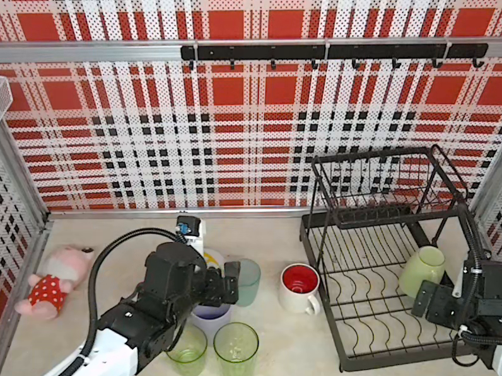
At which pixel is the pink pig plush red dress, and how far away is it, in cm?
(49, 290), 100.3 cm
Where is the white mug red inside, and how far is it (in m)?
(300, 283), 1.066 m
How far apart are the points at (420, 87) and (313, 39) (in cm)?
27.2
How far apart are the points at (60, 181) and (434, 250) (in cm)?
92.3
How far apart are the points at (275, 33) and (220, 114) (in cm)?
22.1
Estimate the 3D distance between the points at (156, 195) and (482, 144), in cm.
83.5
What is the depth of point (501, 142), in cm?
111.0
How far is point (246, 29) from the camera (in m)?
0.90
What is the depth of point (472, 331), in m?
0.64
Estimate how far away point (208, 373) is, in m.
0.95
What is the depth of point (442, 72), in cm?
97.6
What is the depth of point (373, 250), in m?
1.12
